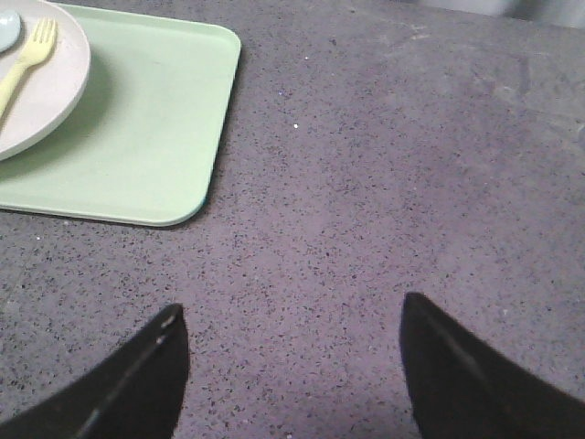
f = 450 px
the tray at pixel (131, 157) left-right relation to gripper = left
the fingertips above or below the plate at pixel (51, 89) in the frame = below
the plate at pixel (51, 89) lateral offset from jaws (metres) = left 0.231
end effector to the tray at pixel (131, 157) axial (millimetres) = 279
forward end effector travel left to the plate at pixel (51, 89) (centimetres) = 34.2
